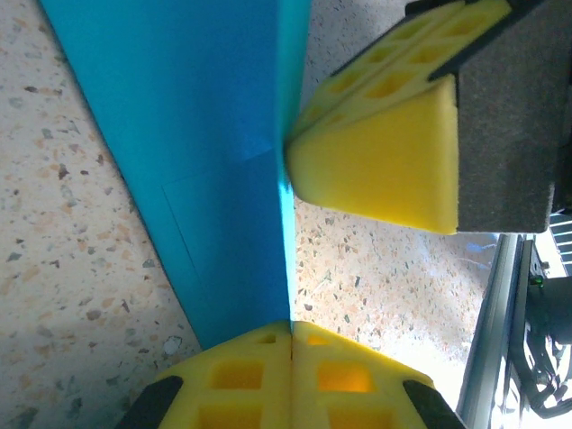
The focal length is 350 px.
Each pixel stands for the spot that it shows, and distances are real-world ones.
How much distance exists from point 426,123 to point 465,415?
19.5 cm

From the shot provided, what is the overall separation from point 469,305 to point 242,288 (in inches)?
7.97

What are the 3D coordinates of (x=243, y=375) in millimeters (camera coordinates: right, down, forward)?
(-9, 33, 73)

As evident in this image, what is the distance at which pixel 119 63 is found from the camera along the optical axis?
8.4cm

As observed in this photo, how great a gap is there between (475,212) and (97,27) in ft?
0.323

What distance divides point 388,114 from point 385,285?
0.363 feet

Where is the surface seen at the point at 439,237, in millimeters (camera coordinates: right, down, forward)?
(99, 15, 226)

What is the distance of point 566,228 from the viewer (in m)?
0.577

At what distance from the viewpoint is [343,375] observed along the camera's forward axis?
72 millimetres

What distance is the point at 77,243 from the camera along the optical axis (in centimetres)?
7.6

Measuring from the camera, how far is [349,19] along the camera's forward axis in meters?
0.209

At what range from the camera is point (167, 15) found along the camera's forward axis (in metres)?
0.085

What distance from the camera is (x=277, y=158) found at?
0.088 metres

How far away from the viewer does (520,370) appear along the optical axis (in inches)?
10.76

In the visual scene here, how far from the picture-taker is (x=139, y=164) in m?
0.086

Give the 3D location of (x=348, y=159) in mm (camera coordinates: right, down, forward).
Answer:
(14, -12, 78)

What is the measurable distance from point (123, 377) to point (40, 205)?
0.041 metres

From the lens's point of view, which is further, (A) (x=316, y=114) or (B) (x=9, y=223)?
(A) (x=316, y=114)

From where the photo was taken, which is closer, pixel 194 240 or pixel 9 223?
pixel 9 223

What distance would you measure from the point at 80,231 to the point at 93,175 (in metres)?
0.014
